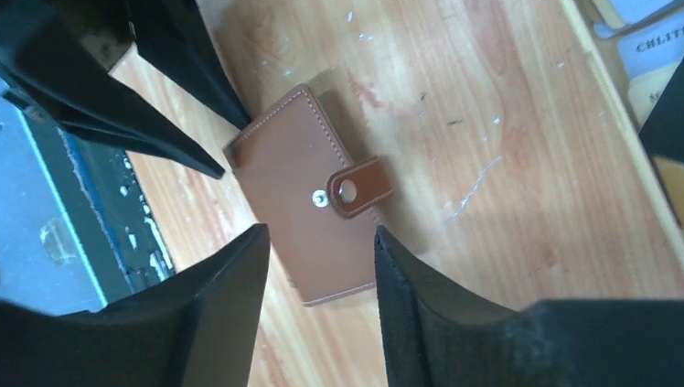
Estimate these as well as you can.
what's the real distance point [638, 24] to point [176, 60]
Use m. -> 0.192m
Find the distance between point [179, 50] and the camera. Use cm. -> 18.0cm
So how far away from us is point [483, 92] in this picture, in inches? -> 6.5in
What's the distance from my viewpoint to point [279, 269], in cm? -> 25.5cm
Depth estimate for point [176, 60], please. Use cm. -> 19.1cm
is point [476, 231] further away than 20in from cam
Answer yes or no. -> no
